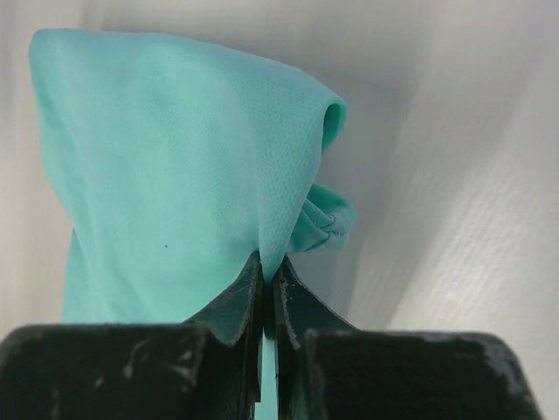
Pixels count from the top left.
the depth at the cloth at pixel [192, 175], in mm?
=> Approx. 165mm.
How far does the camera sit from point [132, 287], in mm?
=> Approx. 208mm.
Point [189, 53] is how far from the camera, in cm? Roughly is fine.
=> Approx. 15cm.
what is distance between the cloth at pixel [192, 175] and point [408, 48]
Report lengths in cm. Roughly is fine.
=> Approx. 12cm.
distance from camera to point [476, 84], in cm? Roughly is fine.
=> Approx. 15cm.
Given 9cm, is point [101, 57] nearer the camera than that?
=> Nope.
